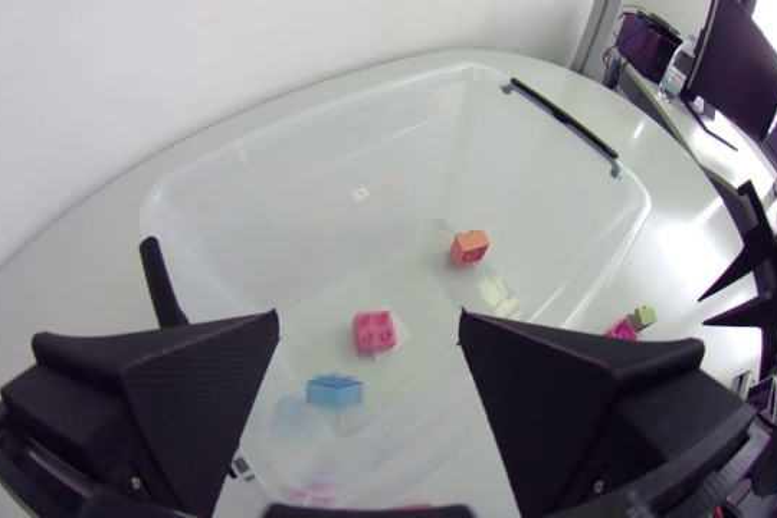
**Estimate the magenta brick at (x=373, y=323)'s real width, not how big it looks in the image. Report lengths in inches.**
1.4

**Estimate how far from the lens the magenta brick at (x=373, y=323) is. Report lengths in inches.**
11.4

